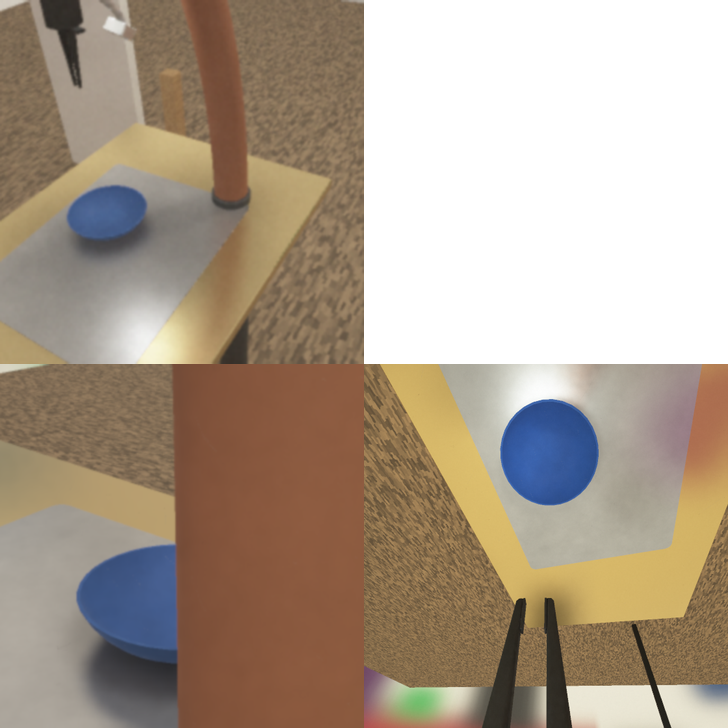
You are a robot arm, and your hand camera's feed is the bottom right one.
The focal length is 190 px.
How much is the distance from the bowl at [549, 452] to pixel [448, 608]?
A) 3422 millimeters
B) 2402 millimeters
B
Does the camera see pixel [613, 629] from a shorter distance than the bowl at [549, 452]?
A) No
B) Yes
A
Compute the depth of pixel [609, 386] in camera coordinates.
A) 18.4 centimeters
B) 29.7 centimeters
B
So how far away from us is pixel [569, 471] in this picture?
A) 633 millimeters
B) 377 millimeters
B
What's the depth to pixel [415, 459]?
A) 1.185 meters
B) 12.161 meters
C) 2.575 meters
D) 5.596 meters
A
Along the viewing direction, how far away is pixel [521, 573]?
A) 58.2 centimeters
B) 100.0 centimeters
A
